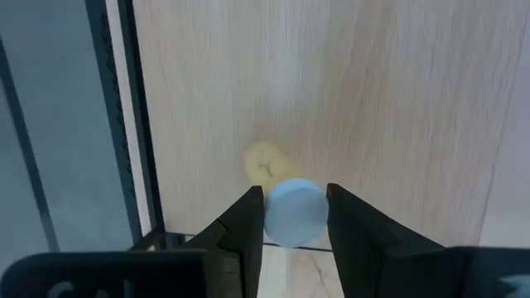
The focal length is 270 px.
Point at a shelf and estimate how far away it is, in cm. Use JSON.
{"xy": [348, 92], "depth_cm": 14.4}
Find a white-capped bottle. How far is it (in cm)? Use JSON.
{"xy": [294, 210], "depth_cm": 9.7}
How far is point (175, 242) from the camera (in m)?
0.196
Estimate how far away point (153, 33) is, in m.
0.158
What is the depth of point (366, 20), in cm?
13.3
